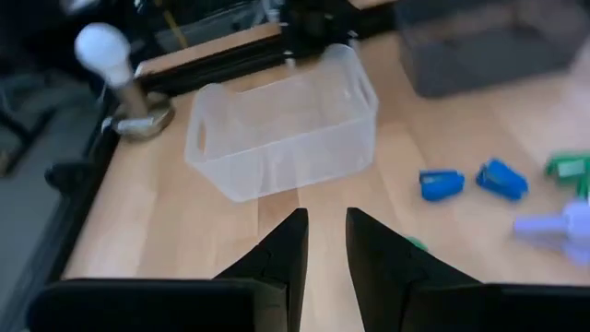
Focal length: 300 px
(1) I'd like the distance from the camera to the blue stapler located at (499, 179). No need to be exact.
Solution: The depth is 0.26m.
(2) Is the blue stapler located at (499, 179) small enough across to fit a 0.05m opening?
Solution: Yes.
